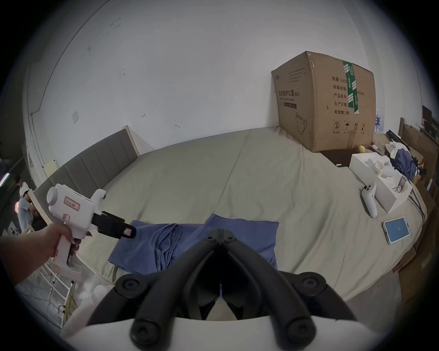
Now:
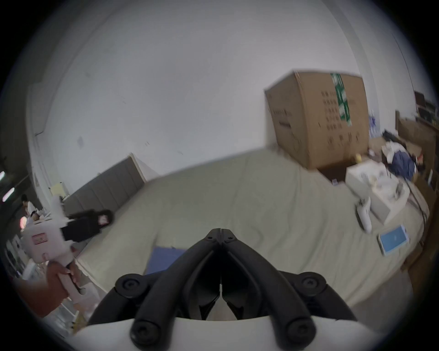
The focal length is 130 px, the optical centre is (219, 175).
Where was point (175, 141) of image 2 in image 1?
[173, 113]
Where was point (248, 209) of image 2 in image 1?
[248, 182]
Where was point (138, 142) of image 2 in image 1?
[134, 114]
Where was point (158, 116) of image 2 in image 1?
[157, 87]
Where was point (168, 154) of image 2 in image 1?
[165, 127]
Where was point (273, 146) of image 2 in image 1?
[275, 127]
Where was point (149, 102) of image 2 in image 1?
[149, 73]
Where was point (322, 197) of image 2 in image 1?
[326, 178]
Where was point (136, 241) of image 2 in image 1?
[123, 213]
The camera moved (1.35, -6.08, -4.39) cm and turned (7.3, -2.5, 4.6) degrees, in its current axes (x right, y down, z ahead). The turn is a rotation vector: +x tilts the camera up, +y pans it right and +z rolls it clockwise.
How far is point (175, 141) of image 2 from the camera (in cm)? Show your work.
In image 1: (173, 113)
Lens distortion: too large to triangulate
Depth: about 120.5 cm
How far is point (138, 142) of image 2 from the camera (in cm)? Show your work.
In image 1: (134, 114)
Lens distortion: too large to triangulate
Depth: about 123.2 cm
